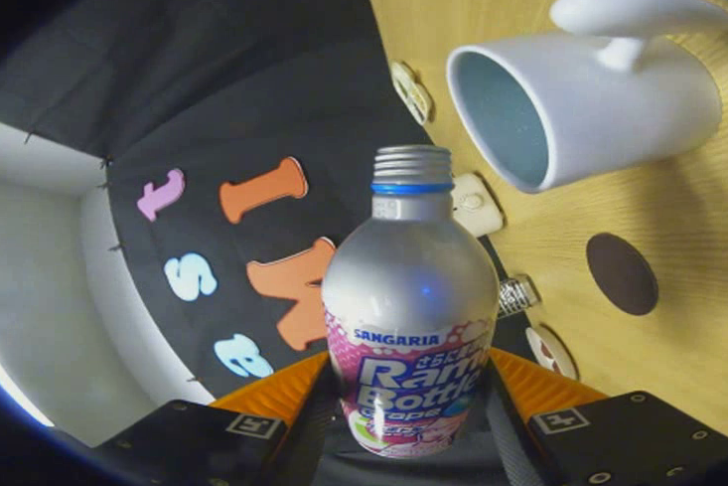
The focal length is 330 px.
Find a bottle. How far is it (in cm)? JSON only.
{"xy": [408, 281], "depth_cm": 9.4}
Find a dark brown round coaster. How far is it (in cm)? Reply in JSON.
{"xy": [615, 261], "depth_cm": 23.5}
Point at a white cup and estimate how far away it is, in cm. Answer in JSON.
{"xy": [584, 104], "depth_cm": 7.9}
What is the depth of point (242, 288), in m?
0.918
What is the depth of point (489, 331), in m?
0.108
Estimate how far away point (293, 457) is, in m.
0.071
